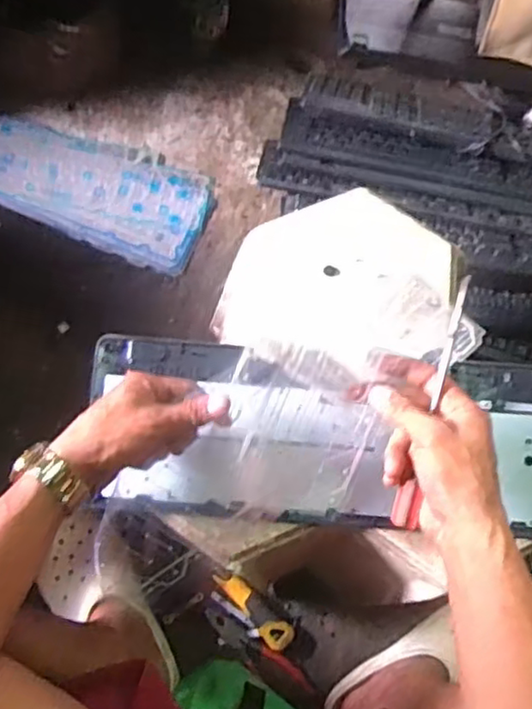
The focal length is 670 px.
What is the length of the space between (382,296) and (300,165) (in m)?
0.289

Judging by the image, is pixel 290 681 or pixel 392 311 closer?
pixel 392 311

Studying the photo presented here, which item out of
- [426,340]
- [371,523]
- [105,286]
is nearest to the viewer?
[371,523]

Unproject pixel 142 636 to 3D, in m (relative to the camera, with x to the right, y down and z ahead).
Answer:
(-0.132, 0.300, 0.687)

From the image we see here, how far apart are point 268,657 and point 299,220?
0.499 m

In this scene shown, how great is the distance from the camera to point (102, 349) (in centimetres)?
61.1

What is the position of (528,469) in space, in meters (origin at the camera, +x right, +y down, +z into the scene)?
(0.237, 0.105, 0.614)

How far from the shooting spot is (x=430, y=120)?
91.0 cm

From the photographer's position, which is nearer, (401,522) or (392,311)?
(401,522)

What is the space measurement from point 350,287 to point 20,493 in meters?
0.368

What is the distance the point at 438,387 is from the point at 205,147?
1.930ft

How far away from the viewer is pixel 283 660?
771 millimetres

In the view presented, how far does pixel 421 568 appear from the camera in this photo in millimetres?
592

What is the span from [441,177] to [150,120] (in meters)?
0.407

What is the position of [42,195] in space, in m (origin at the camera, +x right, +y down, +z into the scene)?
(-0.302, -0.215, 0.898)

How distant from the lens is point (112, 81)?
1.024m

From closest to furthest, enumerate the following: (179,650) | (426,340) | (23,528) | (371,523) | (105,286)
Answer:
(23,528), (371,523), (426,340), (179,650), (105,286)

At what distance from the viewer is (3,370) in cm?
84.0

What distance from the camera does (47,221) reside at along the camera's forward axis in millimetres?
888

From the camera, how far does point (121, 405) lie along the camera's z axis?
1.642ft

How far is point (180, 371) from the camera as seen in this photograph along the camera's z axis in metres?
0.623

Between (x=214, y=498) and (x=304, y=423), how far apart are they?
0.122m

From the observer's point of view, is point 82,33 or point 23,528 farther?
point 82,33
